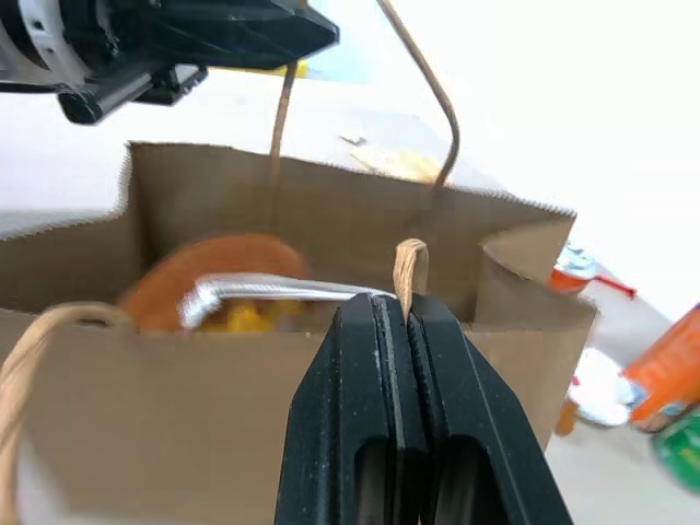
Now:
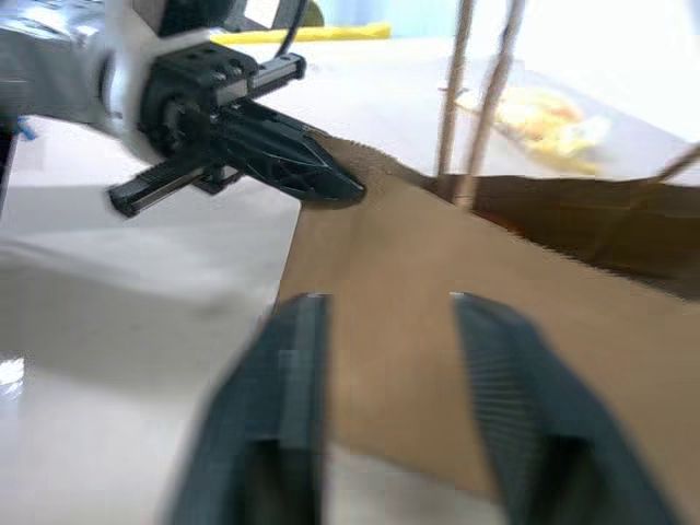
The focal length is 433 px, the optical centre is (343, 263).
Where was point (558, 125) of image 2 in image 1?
hidden
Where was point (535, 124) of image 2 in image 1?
hidden
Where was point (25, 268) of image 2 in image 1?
out of view
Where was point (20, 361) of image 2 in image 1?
out of view
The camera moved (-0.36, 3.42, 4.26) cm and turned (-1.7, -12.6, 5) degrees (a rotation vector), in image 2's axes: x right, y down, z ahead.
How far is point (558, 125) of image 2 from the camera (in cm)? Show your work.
In image 1: hidden, so can't triangulate
Depth ~ 49.1 cm
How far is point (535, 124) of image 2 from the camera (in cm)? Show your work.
In image 1: hidden, so can't triangulate
Depth ~ 49.1 cm
